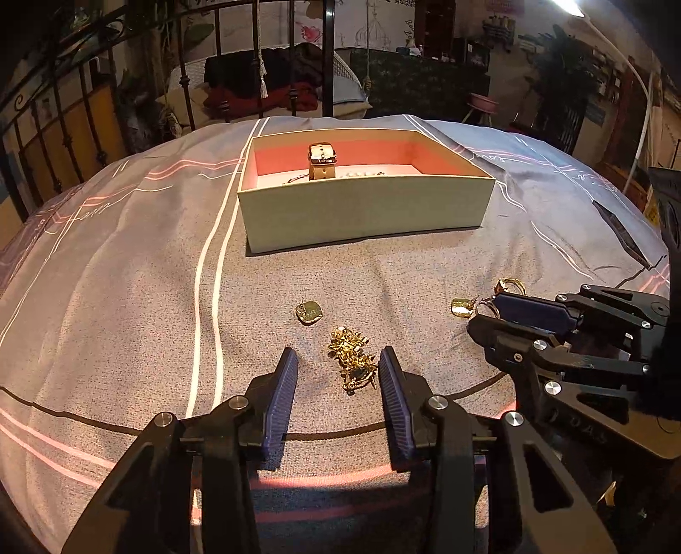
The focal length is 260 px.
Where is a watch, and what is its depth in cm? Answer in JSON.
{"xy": [321, 159], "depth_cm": 17.5}
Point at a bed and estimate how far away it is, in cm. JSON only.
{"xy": [128, 277], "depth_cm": 15.3}
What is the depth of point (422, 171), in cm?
28.7
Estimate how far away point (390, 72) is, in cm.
177.0
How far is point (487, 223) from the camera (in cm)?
21.1
